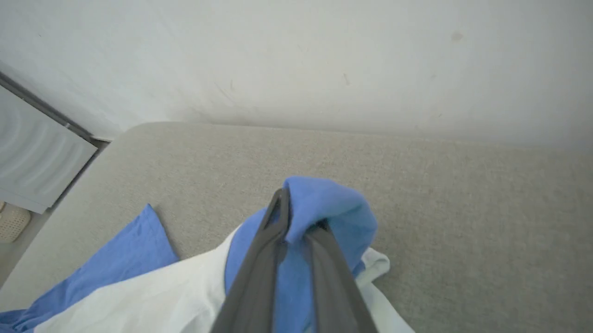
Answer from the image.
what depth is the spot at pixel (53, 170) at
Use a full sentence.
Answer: From the viewpoint of this photo, the spot at pixel (53, 170) is 1291 mm away.
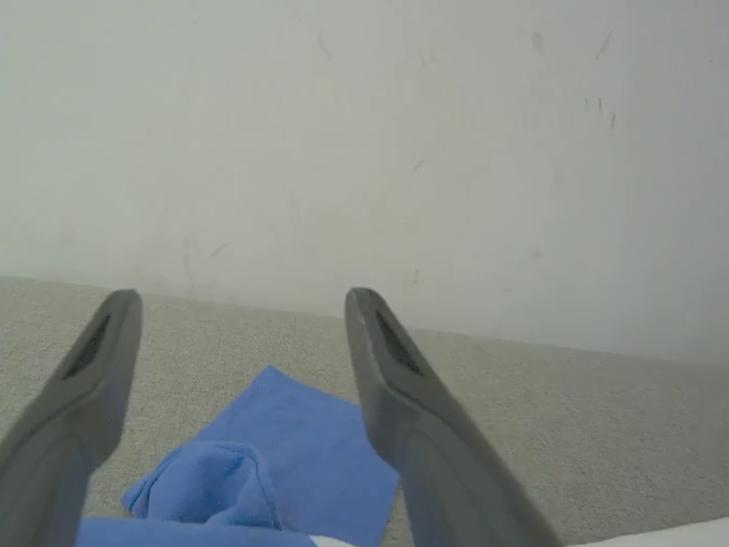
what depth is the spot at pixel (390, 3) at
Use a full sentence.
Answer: From the viewpoint of this photo, the spot at pixel (390, 3) is 493 mm away.
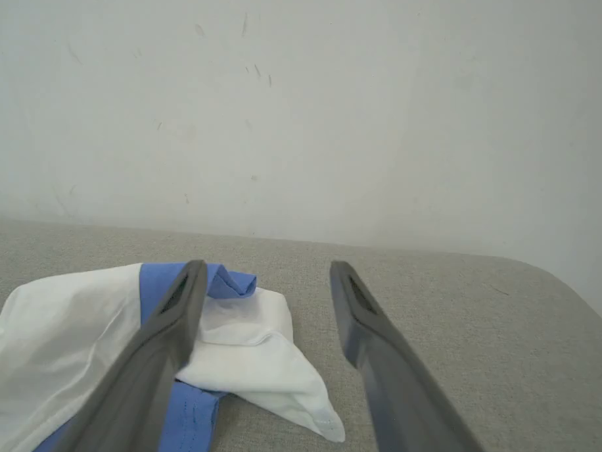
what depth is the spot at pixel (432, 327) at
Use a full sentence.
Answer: From the viewpoint of this photo, the spot at pixel (432, 327) is 328 mm away.
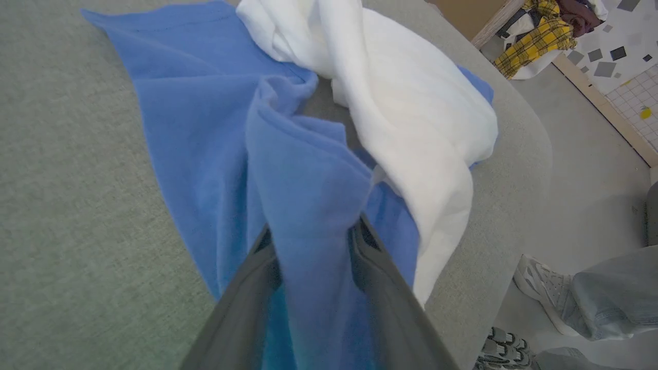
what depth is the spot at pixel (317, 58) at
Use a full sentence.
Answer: From the viewpoint of this photo, the spot at pixel (317, 58) is 180 mm away.
